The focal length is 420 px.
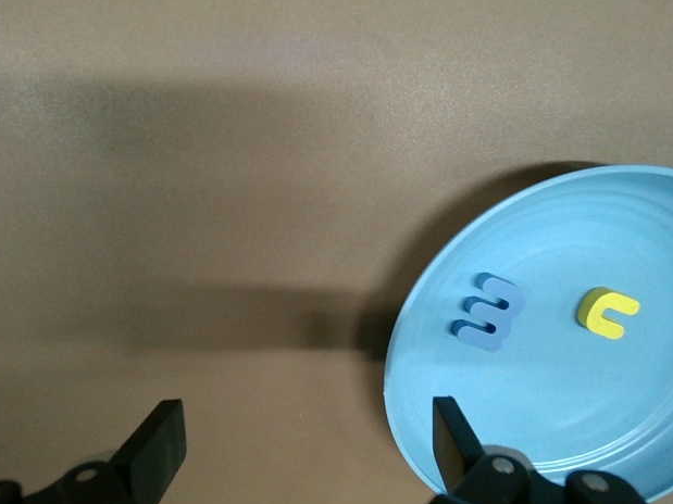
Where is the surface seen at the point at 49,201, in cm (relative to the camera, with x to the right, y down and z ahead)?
(-12.9, -2.3, 18.8)

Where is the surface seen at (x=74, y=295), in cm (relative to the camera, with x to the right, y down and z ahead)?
(-12.6, 2.1, 20.2)

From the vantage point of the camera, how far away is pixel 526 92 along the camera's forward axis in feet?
0.609

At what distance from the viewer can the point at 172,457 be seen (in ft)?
0.450

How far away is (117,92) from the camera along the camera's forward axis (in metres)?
0.176

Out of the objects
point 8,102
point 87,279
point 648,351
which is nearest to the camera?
point 8,102

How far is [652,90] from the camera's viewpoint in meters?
0.188

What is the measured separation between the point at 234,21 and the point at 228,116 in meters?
0.038

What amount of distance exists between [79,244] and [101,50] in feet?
0.282

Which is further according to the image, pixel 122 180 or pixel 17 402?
pixel 17 402

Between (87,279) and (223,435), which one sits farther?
(223,435)

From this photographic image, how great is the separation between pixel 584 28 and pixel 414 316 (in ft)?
0.481

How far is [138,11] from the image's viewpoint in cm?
16.8

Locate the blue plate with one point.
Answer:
[553,347]

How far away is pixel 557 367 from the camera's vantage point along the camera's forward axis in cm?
22.5

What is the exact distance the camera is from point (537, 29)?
0.586 ft

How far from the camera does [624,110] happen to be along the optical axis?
0.190 metres
